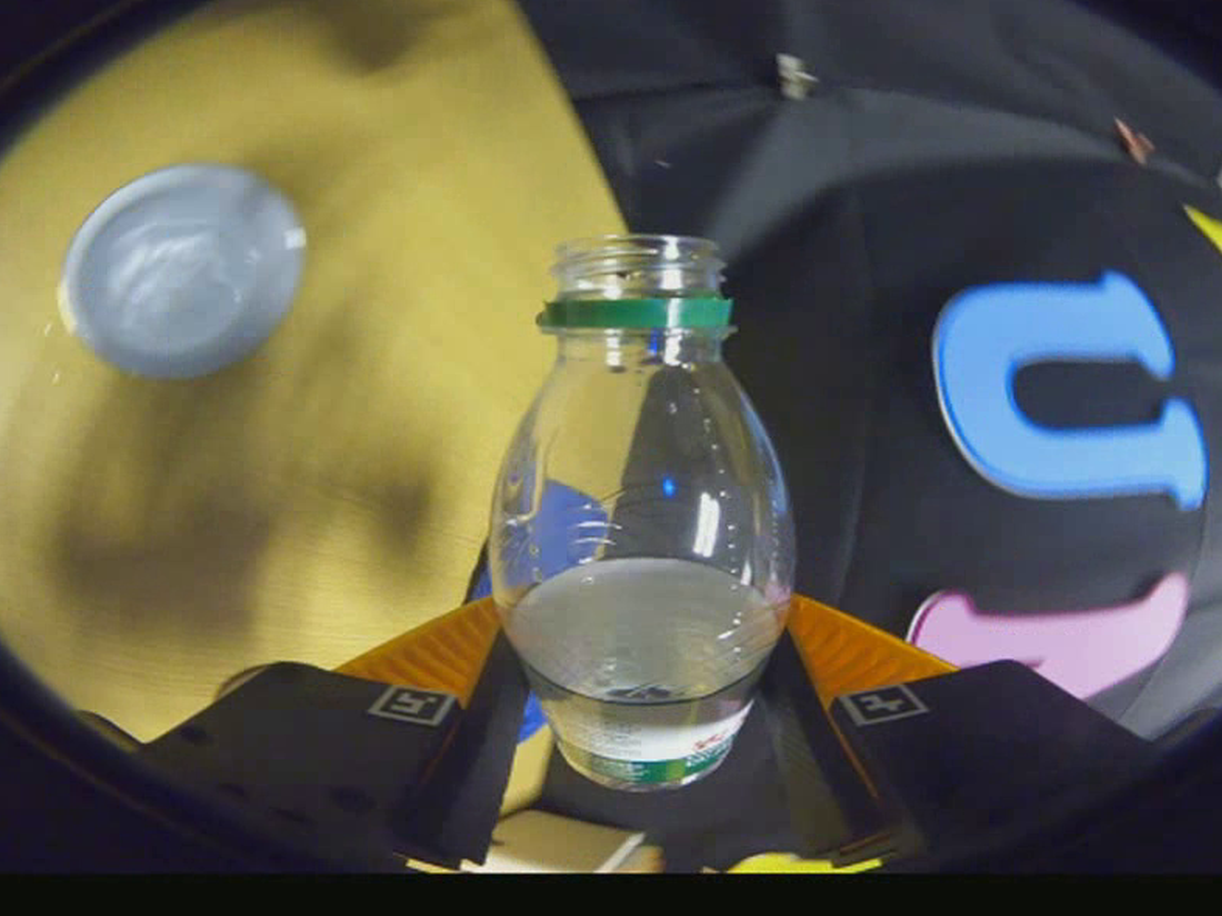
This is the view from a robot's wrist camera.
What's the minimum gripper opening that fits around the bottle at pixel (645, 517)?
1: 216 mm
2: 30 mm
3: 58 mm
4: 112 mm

3

